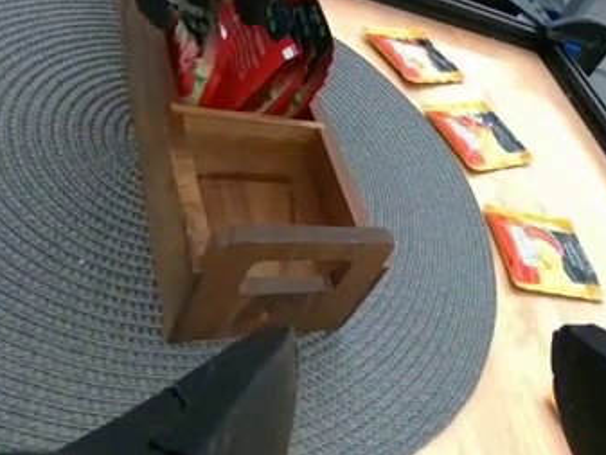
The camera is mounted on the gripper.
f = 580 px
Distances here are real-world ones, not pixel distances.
* **straight-line distance the spot at column 249, row 107 to the spot at column 155, row 45:** 4.8 centimetres
* **range the spot at column 238, row 150 to the spot at column 423, row 60:** 24.3 centimetres
* **the spot at column 238, row 150 depth estimate:** 26.7 centimetres
* **lens-to-spot at column 472, row 15 distance:** 52.1 centimetres
